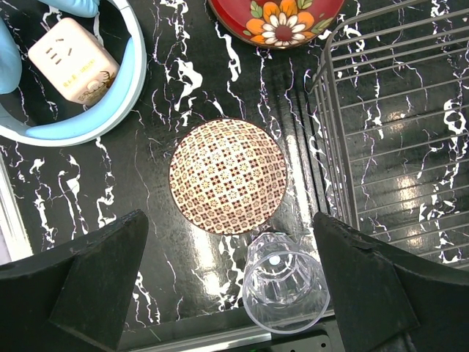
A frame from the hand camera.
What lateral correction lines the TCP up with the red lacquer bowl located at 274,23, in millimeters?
right by 43mm
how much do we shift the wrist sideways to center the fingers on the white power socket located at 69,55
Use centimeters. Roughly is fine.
left by 16cm
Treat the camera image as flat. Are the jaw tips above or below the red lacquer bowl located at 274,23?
below
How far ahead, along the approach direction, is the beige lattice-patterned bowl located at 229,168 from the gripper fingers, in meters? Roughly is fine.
0.09m
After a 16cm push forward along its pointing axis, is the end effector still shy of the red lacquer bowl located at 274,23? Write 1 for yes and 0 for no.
1
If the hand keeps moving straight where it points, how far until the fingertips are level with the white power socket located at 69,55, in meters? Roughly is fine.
0.18m
